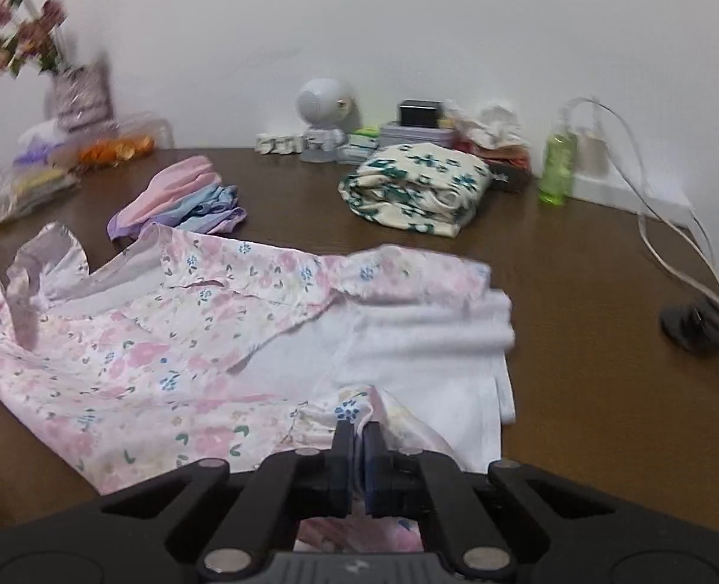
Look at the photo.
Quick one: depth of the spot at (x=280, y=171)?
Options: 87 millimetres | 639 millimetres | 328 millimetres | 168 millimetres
639 millimetres
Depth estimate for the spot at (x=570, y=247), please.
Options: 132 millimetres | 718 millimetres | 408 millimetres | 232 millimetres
408 millimetres
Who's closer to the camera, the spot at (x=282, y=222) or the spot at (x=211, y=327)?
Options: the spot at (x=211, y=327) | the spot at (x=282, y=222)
the spot at (x=211, y=327)
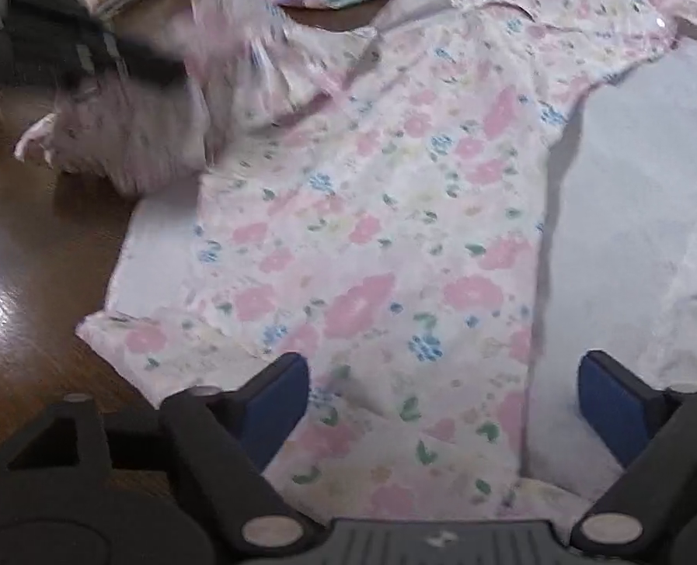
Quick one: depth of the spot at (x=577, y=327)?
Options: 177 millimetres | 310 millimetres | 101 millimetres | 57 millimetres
177 millimetres
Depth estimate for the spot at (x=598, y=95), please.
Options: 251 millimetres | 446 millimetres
251 millimetres
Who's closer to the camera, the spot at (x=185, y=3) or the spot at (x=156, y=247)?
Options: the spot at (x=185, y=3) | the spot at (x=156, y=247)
the spot at (x=156, y=247)
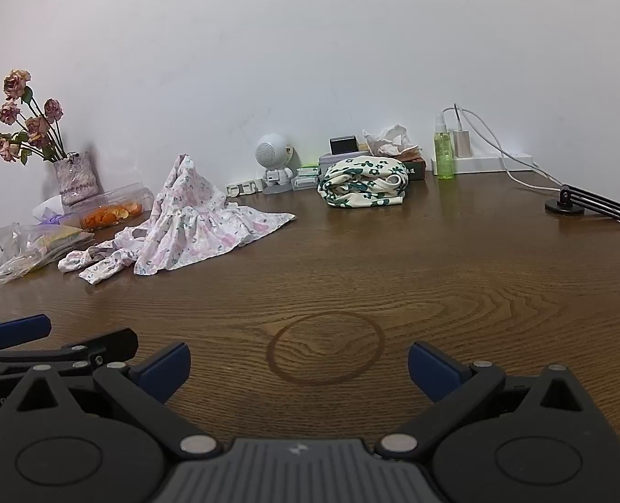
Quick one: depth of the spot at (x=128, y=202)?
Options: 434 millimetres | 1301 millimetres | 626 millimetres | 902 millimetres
902 millimetres
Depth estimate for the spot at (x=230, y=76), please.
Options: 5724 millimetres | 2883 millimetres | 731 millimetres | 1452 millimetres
731 millimetres
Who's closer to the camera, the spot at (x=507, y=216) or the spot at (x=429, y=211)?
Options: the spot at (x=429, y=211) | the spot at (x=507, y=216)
the spot at (x=507, y=216)
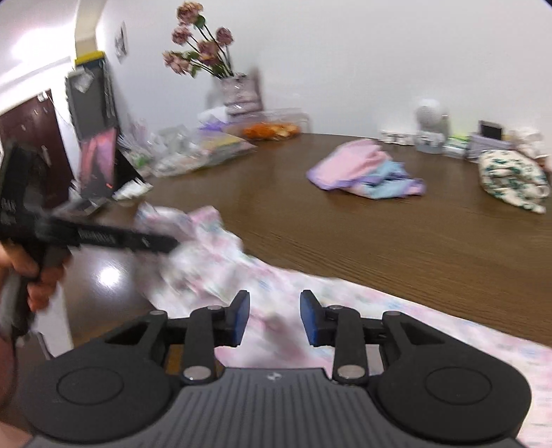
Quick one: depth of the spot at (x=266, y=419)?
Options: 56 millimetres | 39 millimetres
39 millimetres
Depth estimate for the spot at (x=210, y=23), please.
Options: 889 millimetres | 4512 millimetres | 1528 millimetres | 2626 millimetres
889 millimetres
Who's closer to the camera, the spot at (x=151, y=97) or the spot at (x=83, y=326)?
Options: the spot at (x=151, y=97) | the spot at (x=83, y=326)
the spot at (x=83, y=326)
